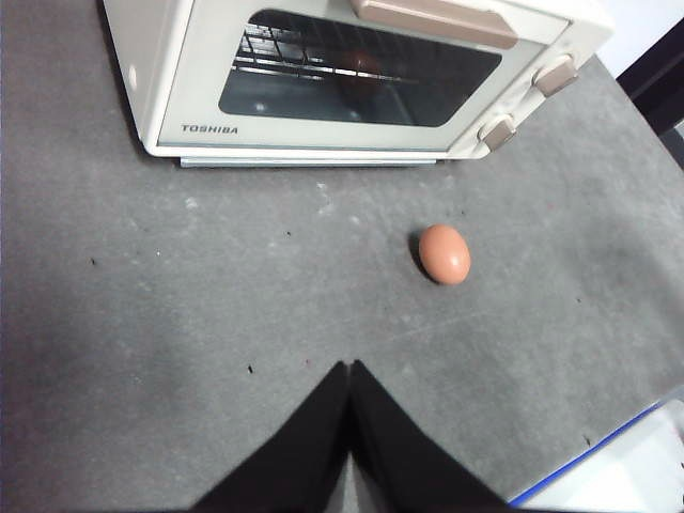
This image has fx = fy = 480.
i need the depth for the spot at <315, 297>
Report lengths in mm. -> The spot at <315, 297> appears at a camera distance of 389 millimeters.
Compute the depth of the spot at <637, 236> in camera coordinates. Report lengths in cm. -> The spot at <637, 236> lies at roughly 70.3 centimeters from the camera.
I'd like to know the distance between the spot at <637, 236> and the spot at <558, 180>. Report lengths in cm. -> As the crow flies, the spot at <637, 236> to the spot at <558, 180> is 14.9 centimeters.
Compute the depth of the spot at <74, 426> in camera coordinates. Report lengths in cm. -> The depth of the spot at <74, 426> is 27.0 centimeters.
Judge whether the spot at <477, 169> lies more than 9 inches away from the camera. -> Yes
